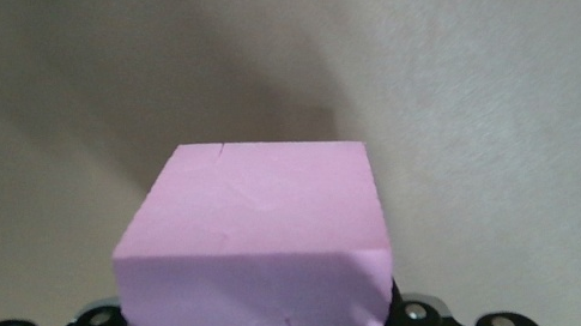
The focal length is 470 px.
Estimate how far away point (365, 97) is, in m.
0.192
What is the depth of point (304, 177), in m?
0.136
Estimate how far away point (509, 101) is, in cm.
19.0
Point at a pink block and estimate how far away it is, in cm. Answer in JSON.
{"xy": [253, 258], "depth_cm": 10.3}
